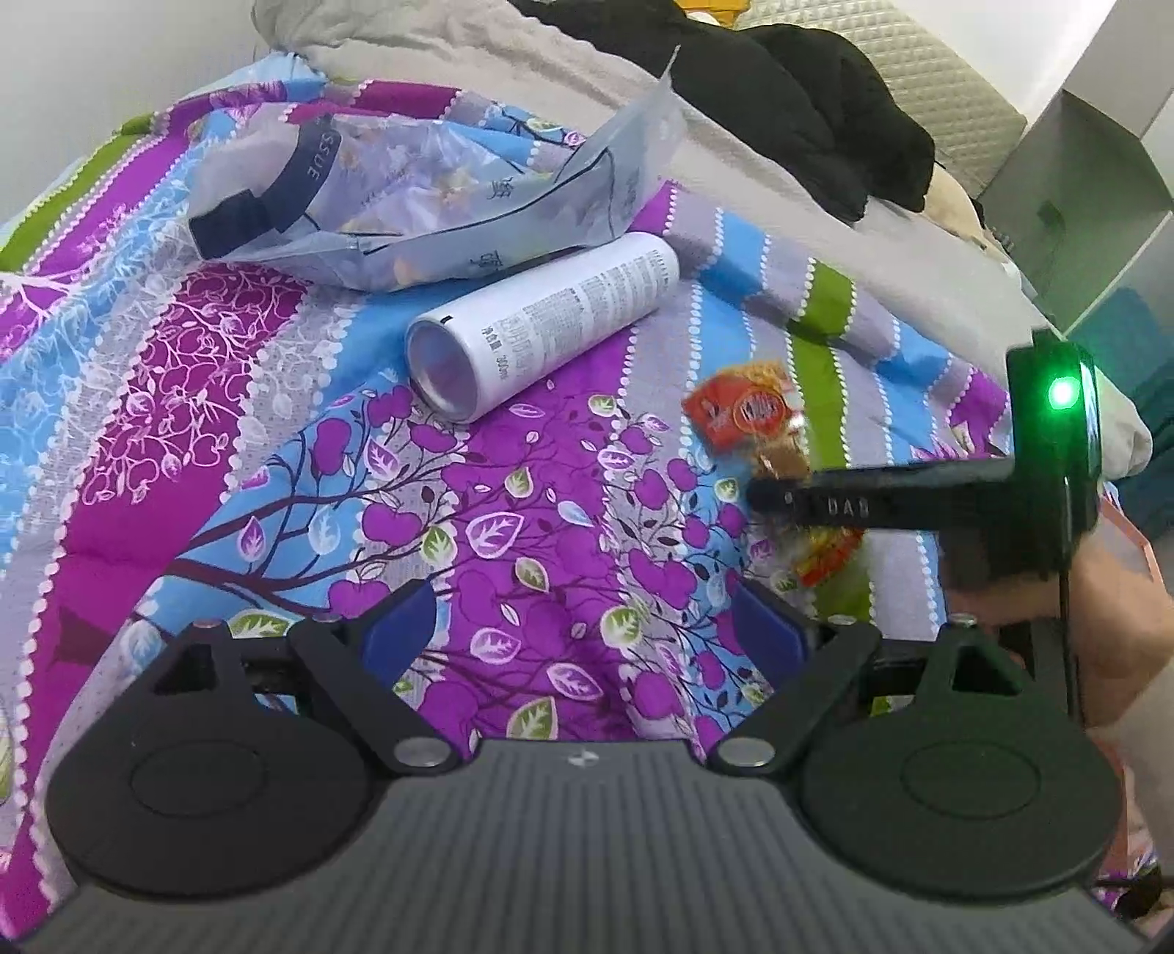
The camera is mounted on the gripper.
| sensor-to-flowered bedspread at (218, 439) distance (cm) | 20 |
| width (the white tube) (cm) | 5 |
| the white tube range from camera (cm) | 24 |
